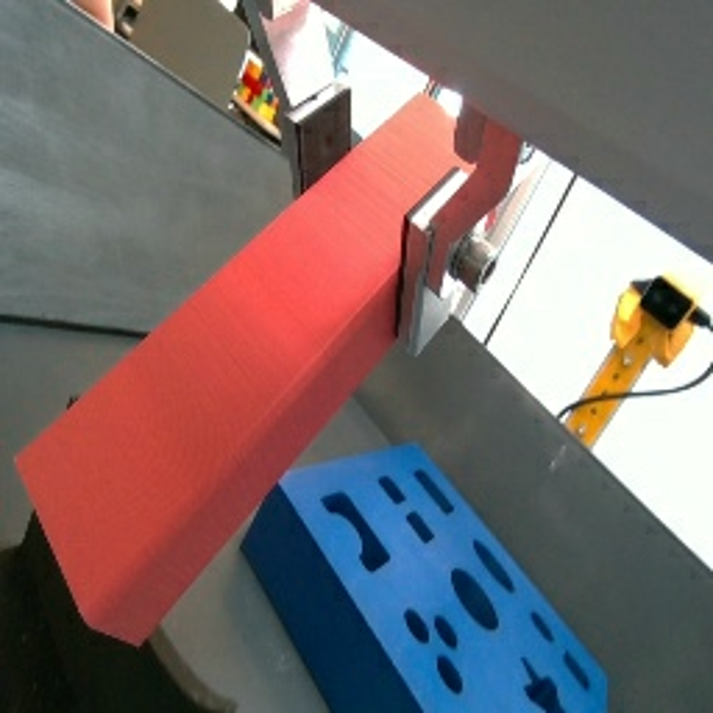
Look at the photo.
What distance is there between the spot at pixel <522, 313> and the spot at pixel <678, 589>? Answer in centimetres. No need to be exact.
I get 176 cm.

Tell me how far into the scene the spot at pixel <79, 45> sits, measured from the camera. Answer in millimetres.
Estimated at 365 mm.

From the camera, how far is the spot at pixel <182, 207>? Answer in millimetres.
It's about 439 mm away.

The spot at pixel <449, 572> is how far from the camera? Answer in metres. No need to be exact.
About 0.33 m from the camera.

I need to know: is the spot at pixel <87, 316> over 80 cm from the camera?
No.

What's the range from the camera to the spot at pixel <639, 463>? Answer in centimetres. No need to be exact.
The camera is 177 cm from the spot at pixel <639, 463>.

